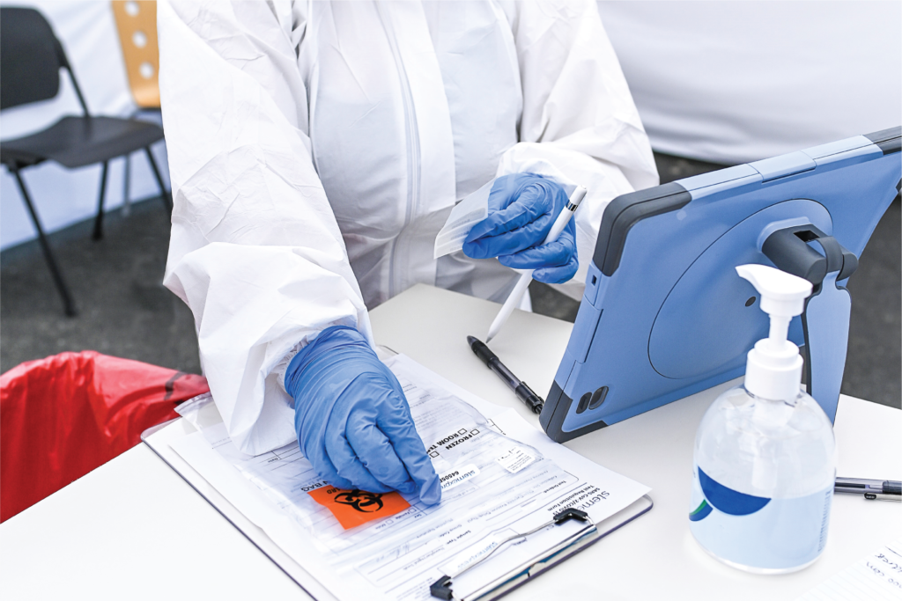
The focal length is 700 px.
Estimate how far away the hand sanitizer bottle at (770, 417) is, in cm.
47.8
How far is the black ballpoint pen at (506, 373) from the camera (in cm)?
76.2
